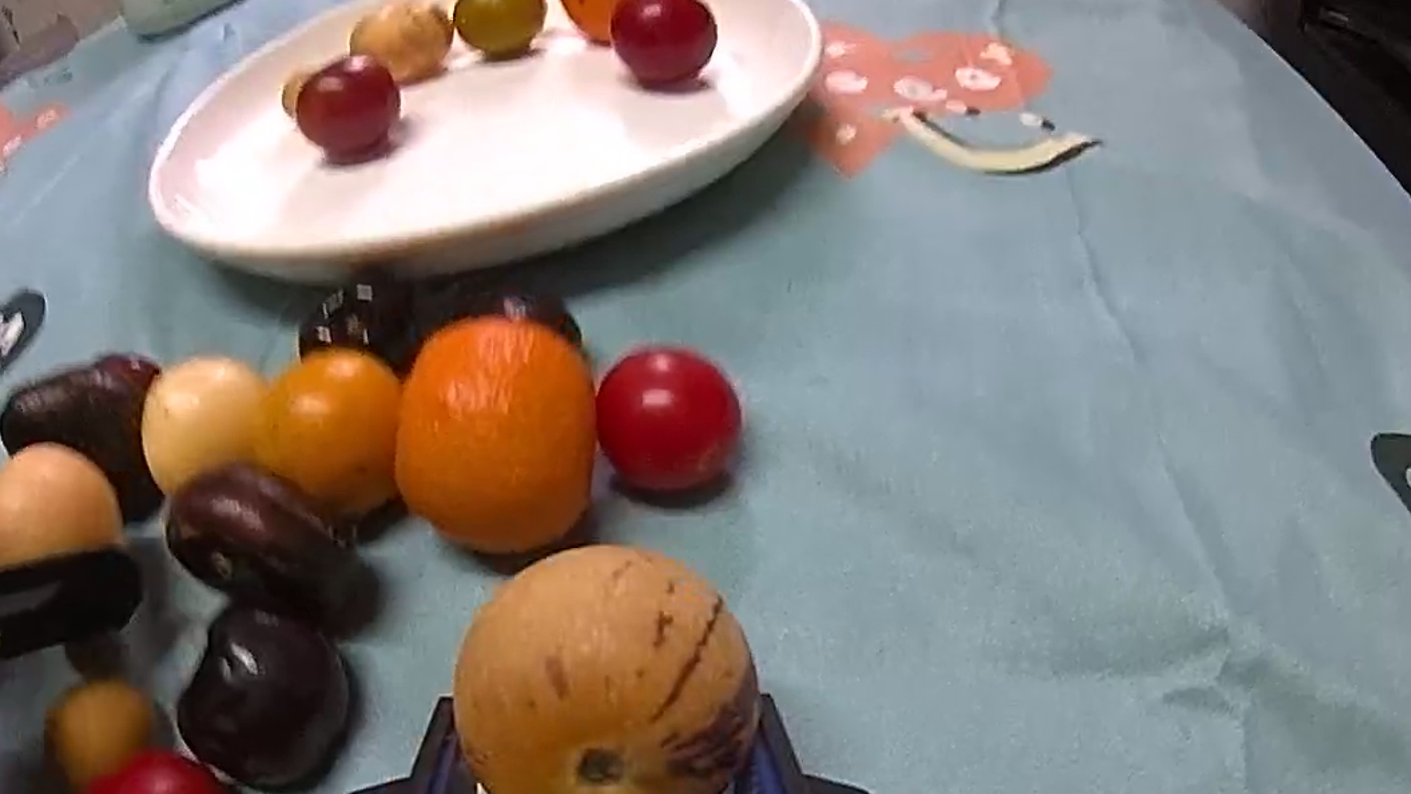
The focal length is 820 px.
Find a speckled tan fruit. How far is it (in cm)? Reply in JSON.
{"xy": [603, 691], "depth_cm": 9.5}
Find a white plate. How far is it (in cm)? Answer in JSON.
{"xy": [528, 154], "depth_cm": 26.5}
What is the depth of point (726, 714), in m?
0.100
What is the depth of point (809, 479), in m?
0.174
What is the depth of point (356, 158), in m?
0.283
